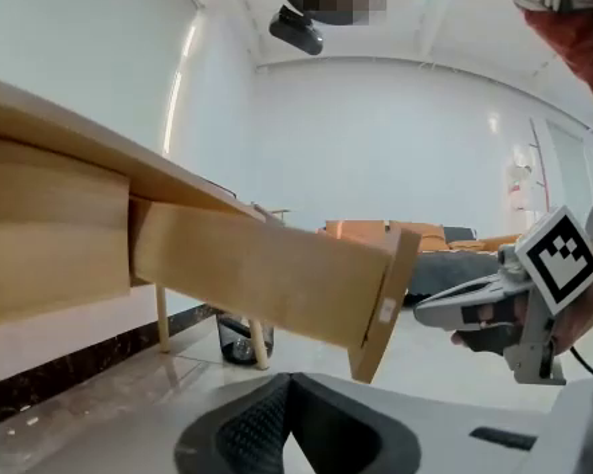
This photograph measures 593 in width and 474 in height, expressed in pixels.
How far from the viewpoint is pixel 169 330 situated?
0.707m

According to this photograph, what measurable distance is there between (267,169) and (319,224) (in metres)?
0.772

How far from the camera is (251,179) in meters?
2.017

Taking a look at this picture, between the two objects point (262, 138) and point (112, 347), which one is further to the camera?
point (262, 138)

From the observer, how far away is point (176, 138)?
0.970 m

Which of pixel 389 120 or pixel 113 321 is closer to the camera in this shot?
pixel 113 321

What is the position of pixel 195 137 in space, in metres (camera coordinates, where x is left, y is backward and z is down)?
(0.625, -1.163, -0.652)

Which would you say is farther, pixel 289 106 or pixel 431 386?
pixel 289 106

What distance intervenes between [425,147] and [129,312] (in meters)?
2.858

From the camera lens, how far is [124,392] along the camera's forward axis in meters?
0.309

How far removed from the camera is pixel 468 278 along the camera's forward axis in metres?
1.457

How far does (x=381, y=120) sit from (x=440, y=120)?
812 millimetres

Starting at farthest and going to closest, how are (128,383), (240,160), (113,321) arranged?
(240,160) > (113,321) > (128,383)

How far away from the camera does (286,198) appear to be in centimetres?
201.4

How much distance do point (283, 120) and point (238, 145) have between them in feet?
1.953

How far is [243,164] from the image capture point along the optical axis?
1.986 metres

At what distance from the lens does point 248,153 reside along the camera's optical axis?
6.785 feet

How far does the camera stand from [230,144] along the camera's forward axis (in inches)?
67.76

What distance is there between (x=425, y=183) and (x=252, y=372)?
7.843ft

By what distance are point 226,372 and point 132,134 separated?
4.028 feet

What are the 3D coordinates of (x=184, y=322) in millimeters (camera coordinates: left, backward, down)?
(544, -827, 403)

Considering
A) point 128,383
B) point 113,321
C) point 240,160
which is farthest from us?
point 240,160

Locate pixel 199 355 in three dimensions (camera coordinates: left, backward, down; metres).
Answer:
(0.342, -0.580, 0.408)
